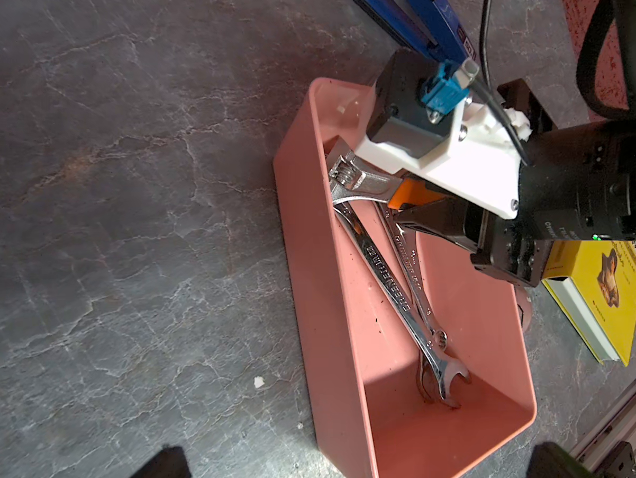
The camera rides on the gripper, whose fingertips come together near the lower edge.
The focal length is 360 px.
Question: Report the distance the adjustable wrench located at (x=363, y=181) lies ahead of the fingertips along the gripper's heading. [centimetres]
Answer: roughly 20.2 cm

Question: In the left-right direction, how far is the adjustable wrench located at (x=363, y=181) from the fingers (centimetres)?
Answer: right 0.4 cm

Question: In the image seen by the wrist camera, must the arm shift upward or downward to aim at the adjustable wrench located at (x=363, y=181)?
Answer: up

